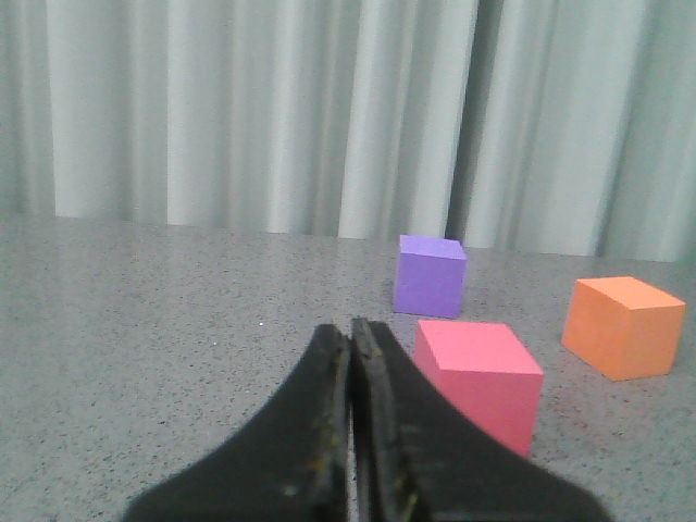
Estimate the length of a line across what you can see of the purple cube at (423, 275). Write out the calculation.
True size ≈ 6.1 cm
Endpoints: (397, 272), (463, 280)
Size in pixels = √((463 − 397)² + (280 − 272)²) = 66 px
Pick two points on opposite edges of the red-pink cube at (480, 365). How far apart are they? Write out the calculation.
True size ≈ 8.1 cm
Endpoints: (432, 321), (535, 417)
Size in pixels = √((535 − 432)² + (417 − 321)²) = 141 px
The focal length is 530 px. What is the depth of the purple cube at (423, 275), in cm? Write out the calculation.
Distance from the camera = focal length × true size ÷ size in pixels = 530 × 6.1 ÷ 66 = 49.0 cm
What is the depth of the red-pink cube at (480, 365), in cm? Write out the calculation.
Distance from the camera = focal length × true size ÷ size in pixels = 530 × 8.1 ÷ 141 = 30.4 cm
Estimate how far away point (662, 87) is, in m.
0.70
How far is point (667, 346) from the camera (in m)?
0.43
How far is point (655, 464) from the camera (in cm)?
32.5
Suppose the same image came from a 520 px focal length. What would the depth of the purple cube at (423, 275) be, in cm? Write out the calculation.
Distance from the camera = focal length × true size ÷ size in pixels = 520 × 6.1 ÷ 66 = 48.1 cm
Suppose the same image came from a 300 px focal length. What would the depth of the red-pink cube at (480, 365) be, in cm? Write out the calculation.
Distance from the camera = focal length × true size ÷ size in pixels = 300 × 8.1 ÷ 141 = 17.2 cm
